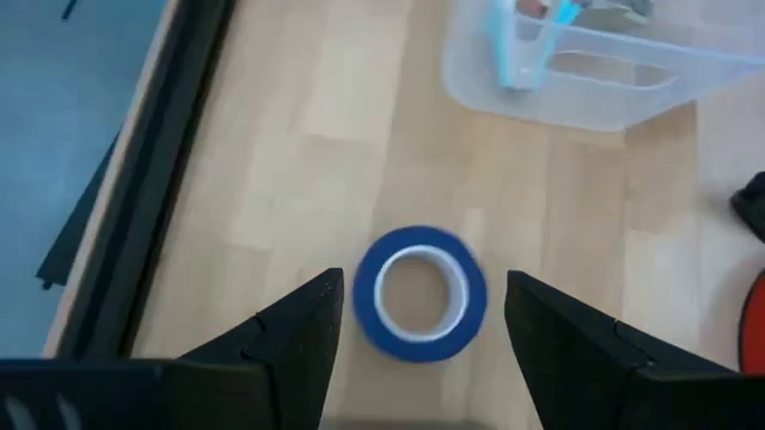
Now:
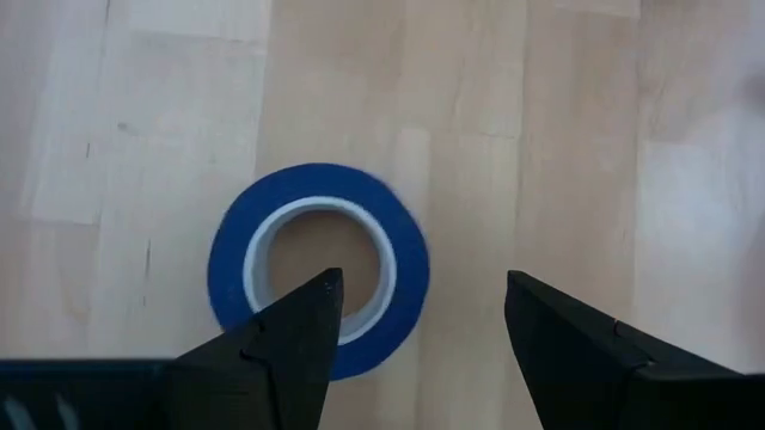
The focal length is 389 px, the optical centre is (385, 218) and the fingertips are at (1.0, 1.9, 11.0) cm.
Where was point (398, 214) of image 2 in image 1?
[467, 259]
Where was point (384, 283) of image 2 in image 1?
[457, 304]
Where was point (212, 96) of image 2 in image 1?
[349, 178]
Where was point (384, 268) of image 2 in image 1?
[457, 294]
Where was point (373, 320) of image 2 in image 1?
[451, 326]
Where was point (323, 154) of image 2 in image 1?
[419, 221]
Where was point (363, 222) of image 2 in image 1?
[446, 263]
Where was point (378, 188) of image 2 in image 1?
[455, 242]
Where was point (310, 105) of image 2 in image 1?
[410, 189]
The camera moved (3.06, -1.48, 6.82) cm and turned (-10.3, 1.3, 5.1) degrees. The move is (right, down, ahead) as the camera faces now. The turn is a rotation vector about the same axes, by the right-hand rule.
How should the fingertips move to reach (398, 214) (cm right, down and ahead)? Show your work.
Match in image 1: (467, 259)
Lens distortion: small
With the camera's turn undone = (467, 259) rotated by (10.3, -1.3, -5.1) degrees = (458, 182)
Parallax in x = 458 - 398 = 60 px
Pixels from centre = 458 - 385 = 73 px
Depth = (focal length * move right - pixels from centre * move ahead) / parallax = (389 * 3.06 - 73 * 6.82) / 60 = (1190.34 - 497.86) / 60 = 692.48 / 60 = 11.5 cm
Right of the camera = (x - centre x) * depth / focal length = (398 - 385) * 11.5 / 389 = 0.4 cm
Down from the camera = (y - centre y) * depth / focal length = (214 - 218) * 11.5 / 389 = -0.1 cm
Offset = (right, down, depth) - fingertips = (0.4, -0.1, 11.5) - (1.0, 1.9, 11.0) = (-0.6, -2.0, 0.5) cm
Between the fingers? maybe
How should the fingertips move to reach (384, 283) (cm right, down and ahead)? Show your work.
Match in image 1: (457, 304)
Lens distortion: small
With the camera's turn undone = (457, 304) rotated by (10.3, -1.3, -5.1) degrees = (451, 226)
Parallax in x = 451 - 384 = 67 px
Pixels from centre = 451 - 385 = 66 px
Depth = (focal length * move right - pixels from centre * move ahead) / parallax = (389 * 3.06 - 66 * 6.82) / 67 = (1190.34 - 450.12) / 67 = 740.22 / 67 = 11.0 cm
Right of the camera = (x - centre x) * depth / focal length = (384 - 385) * 11.0 / 389 = 0.0 cm
Down from the camera = (y - centre y) * depth / focal length = (283 - 218) * 11.0 / 389 = 1.8 cm
Offset = (right, down, depth) - fingertips = (0.0, 1.8, 11.0) - (1.0, 1.9, 11.0) = (-1.0, -0.1, 0.0) cm
Between the fingers? yes
